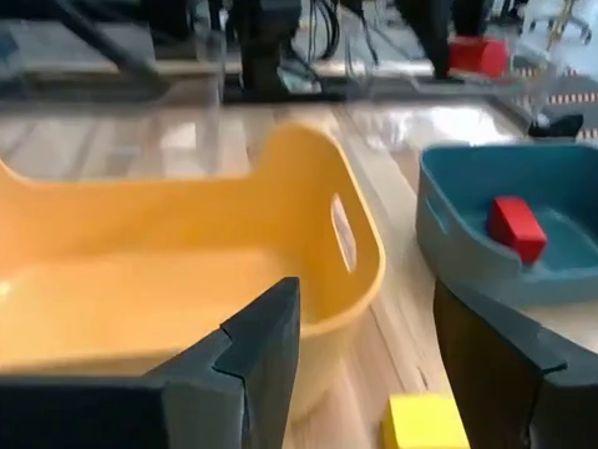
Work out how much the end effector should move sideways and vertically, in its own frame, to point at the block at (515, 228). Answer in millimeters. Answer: 157 to the right, 72 down
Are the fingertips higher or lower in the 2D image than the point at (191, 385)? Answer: higher
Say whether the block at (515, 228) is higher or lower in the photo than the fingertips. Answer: higher
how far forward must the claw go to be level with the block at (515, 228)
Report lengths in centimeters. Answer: 24.3
